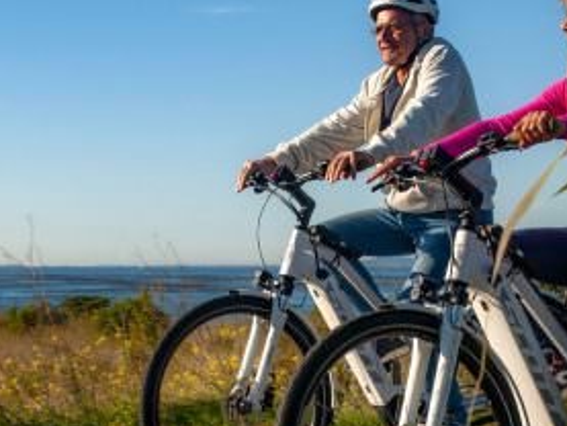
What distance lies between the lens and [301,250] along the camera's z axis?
5.22m

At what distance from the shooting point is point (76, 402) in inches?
290

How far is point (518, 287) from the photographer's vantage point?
4609 millimetres

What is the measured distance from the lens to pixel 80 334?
10.0m

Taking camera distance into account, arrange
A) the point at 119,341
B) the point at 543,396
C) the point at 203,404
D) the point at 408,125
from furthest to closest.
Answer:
the point at 119,341 > the point at 203,404 > the point at 408,125 > the point at 543,396

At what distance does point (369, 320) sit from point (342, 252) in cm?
136

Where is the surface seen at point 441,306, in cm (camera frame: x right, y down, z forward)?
(52, 31, 414)

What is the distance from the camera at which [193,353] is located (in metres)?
5.47

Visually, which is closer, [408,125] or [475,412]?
[475,412]

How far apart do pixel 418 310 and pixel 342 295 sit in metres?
1.20

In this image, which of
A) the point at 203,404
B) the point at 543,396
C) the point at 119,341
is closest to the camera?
the point at 543,396

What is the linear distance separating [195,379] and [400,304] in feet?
6.66

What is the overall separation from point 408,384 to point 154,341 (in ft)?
19.0

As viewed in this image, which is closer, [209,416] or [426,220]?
[426,220]

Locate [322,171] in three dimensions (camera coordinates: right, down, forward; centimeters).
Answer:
(16, -17, 505)

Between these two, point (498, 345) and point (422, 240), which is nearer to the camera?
point (498, 345)

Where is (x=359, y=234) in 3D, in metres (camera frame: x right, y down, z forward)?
(0.32, 0.09, 5.40)

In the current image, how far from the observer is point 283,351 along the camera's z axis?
5.41m

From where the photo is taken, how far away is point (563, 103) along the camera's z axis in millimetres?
4674

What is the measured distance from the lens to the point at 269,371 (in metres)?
5.18

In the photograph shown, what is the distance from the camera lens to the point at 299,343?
5.36 meters

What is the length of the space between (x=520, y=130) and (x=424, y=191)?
139 cm

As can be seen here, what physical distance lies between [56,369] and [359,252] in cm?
349
